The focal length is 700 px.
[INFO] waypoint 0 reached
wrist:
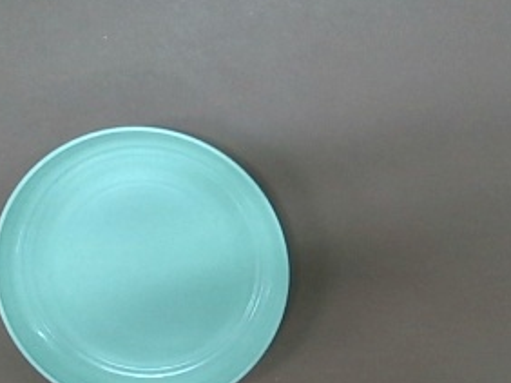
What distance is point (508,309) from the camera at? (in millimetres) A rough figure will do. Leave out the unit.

498

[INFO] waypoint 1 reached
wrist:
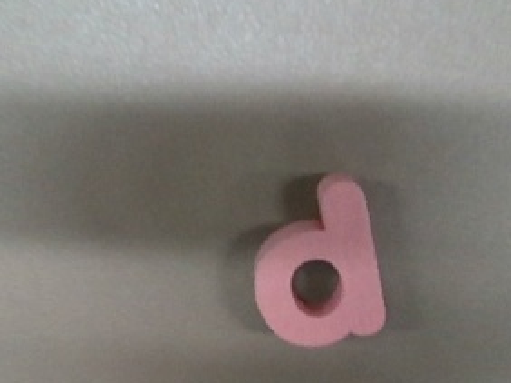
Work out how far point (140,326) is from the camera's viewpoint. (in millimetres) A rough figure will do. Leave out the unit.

147

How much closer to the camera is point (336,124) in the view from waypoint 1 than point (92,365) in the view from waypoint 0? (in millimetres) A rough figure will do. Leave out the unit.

346

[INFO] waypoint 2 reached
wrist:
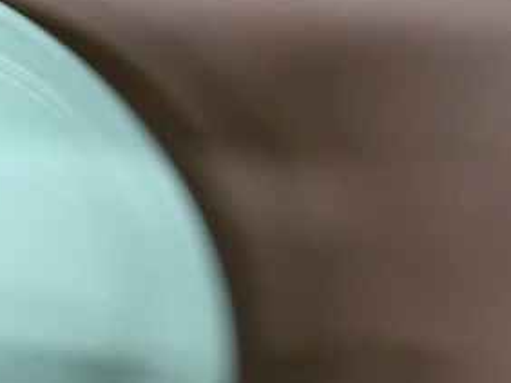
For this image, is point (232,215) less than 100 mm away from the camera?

no

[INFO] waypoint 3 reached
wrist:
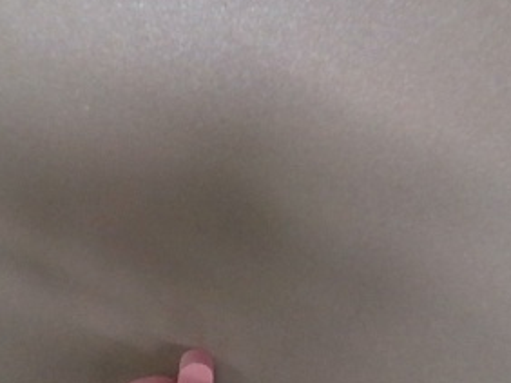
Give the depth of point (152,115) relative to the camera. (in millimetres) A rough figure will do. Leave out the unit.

164

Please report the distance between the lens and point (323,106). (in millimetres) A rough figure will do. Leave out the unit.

168

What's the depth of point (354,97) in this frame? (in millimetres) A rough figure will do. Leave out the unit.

168

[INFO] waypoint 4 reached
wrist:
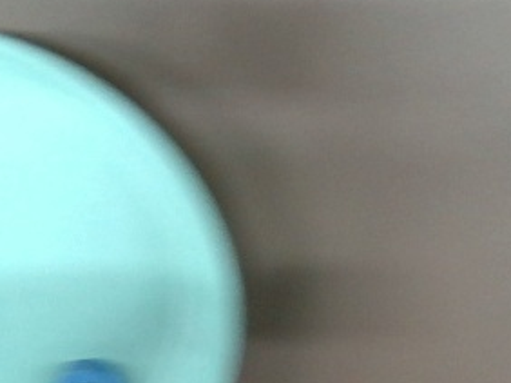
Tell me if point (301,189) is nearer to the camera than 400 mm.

yes

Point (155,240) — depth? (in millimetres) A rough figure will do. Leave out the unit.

252

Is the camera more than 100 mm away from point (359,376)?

yes

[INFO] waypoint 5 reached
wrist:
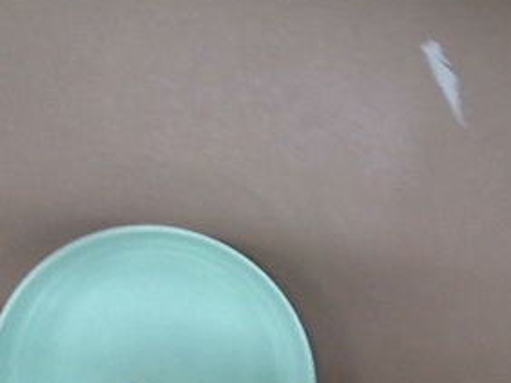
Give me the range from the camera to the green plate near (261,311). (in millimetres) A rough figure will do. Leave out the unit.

430

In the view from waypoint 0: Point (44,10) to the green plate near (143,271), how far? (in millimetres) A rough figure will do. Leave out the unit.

185

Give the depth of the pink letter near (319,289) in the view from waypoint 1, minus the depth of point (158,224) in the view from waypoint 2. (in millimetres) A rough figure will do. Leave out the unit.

-34

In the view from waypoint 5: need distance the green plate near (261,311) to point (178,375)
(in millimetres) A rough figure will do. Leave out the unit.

67

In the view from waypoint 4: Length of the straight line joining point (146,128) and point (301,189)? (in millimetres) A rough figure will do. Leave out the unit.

61

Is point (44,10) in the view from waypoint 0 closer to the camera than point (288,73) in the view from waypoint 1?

no

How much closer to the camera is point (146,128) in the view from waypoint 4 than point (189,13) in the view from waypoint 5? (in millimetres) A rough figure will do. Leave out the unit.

205

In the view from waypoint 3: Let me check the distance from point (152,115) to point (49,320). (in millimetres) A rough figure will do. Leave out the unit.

57

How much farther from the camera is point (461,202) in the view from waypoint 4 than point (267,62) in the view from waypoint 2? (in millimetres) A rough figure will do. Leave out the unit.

74

